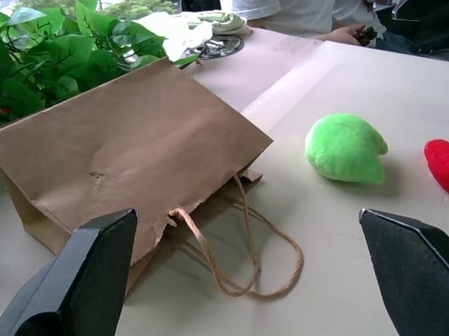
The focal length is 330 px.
If the green plush toy and the bag handle are sorted by x with reverse=False, which ends up last, the green plush toy or the bag handle? The green plush toy
Splitting the picture with one vertical line so the bag handle and the green plush toy land on different sides, which side gets the green plush toy: right or left? Right
To drag a selection box from the center of the bag handle to the center of the green plush toy in top-origin pixel coordinates, would the y displacement be positive or negative? Negative
